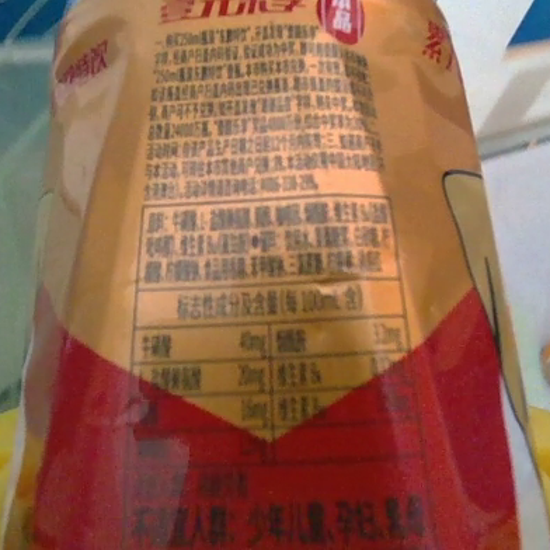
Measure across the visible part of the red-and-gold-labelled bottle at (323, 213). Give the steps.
Actual size ≈ 5.1 cm
Edge pixels: (48, 213), (487, 213)
Size in the image = 487 − 48 = 439 px
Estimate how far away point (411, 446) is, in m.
0.048
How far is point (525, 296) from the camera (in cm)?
53.3
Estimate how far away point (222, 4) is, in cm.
6.4
